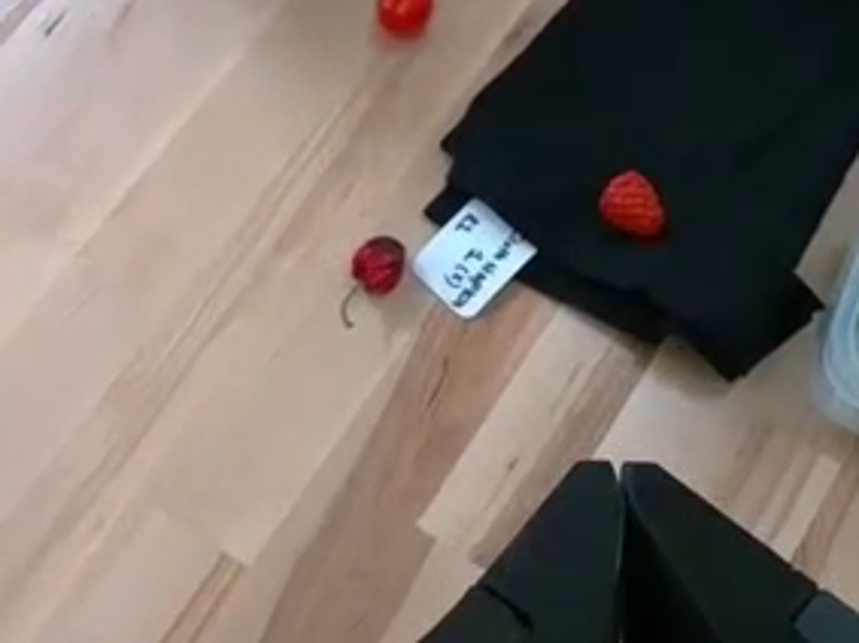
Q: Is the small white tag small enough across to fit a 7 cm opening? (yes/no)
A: yes
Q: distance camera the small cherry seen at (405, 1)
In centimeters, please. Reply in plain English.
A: Close to 43 cm.
